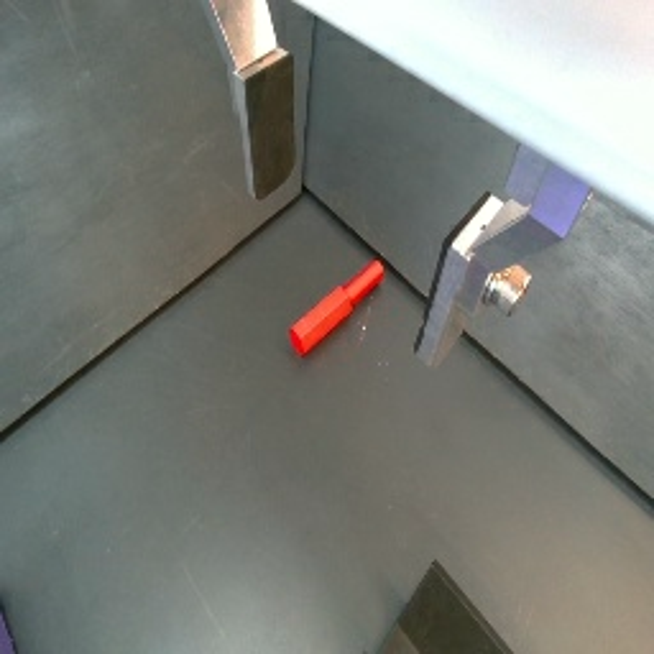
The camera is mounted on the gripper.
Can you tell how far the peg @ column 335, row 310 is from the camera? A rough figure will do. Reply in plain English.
The distance from the camera to the peg @ column 335, row 310 is 346 millimetres.
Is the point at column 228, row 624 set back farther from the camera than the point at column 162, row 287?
No.
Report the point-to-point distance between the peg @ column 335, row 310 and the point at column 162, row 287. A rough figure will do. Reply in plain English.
The distance separating the peg @ column 335, row 310 and the point at column 162, row 287 is roughly 158 millimetres.
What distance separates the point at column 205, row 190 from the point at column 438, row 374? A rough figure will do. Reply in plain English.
The direct distance between the point at column 205, row 190 and the point at column 438, row 374 works out to 248 millimetres.
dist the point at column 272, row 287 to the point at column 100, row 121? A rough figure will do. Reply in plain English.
The actual distance between the point at column 272, row 287 and the point at column 100, row 121 is close to 177 millimetres.
